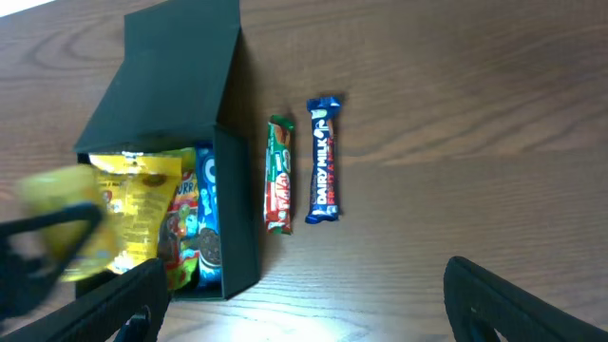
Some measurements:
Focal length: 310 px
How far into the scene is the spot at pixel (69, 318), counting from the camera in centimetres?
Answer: 6.1 cm
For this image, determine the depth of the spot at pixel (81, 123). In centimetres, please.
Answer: 48.6 cm
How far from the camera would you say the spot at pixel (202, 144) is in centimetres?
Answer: 38.0 cm
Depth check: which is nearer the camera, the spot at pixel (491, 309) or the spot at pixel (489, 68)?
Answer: the spot at pixel (491, 309)
